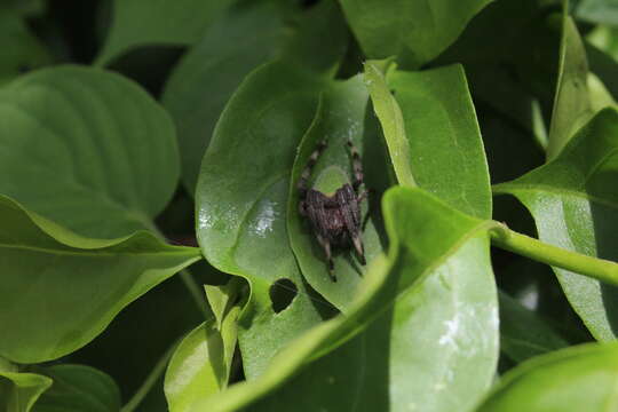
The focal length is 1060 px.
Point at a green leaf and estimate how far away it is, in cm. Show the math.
Location: (258, 205)
Edge pixels: (258, 374), (260, 68)
Size in the image = sqrt((260 - 258)^2 + (374 - 68)^2) = 306 px
Actual size ≈ 4.8 cm
Distance = focal length * actual size / size in the image = 1060 * 4.8 / 306 = 16.6 cm
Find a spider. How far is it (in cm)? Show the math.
Location: (334, 206)
Edge pixels: (325, 141), (335, 280)
Size in the image = sqrt((335 - 325)^2 + (280 - 141)^2) = 139 px
Actual size ≈ 2.2 cm
Distance = focal length * actual size / size in the image = 1060 * 2.2 / 139 = 16.8 cm
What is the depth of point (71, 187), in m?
0.196
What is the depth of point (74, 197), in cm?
19.4
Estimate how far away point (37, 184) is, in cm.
19.2
